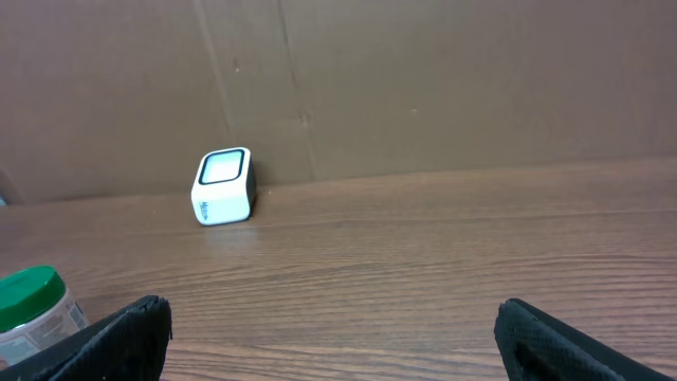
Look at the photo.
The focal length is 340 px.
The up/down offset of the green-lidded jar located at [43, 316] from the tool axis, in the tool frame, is 0.170m down.
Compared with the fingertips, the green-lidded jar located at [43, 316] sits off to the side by 0.275m left.
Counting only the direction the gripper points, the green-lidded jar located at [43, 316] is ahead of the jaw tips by 0.167m.
